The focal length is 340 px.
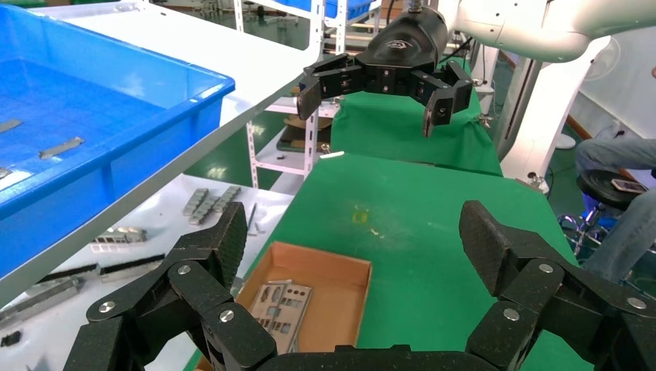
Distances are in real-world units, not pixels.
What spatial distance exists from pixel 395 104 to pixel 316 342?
3.661 ft

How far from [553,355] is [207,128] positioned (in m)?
0.587

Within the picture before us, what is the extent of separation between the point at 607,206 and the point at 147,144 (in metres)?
2.040

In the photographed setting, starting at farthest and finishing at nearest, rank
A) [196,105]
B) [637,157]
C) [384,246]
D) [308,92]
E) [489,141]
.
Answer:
[637,157], [489,141], [384,246], [196,105], [308,92]

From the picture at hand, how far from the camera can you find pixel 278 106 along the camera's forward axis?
1598 mm

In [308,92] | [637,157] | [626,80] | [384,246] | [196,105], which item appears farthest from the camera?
[626,80]

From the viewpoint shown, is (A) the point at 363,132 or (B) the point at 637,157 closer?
(A) the point at 363,132

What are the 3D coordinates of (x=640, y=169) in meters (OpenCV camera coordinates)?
(1.689, -0.109, 1.807)

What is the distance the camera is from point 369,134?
4.696 feet

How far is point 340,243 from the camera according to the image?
66.8 cm

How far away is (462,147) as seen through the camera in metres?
1.368

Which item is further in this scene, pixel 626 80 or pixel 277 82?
pixel 626 80

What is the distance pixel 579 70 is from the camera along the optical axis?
1.525 m

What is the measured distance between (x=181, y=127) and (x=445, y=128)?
120.5 cm

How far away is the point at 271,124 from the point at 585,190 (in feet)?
6.958

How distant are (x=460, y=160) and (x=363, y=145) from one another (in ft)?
1.316

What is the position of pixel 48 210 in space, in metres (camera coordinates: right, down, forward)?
(-0.203, 0.015, 0.241)

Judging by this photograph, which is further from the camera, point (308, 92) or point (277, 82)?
point (277, 82)

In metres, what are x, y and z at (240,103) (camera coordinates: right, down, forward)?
(-0.135, -0.132, 0.517)

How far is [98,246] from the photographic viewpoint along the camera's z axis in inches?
30.91

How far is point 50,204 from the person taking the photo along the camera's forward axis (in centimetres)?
24.1

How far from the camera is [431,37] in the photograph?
0.343 meters

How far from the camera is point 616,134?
8.717 feet
